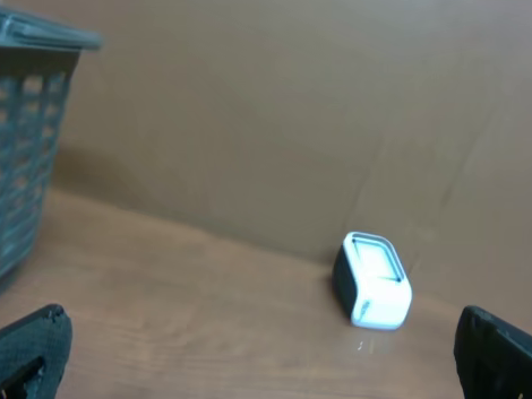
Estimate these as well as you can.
A grasp on the white barcode scanner at (x=370, y=284) requires a jaw opening of about 111 mm.
From the lens, the white barcode scanner at (x=370, y=284) is about 516 mm away.
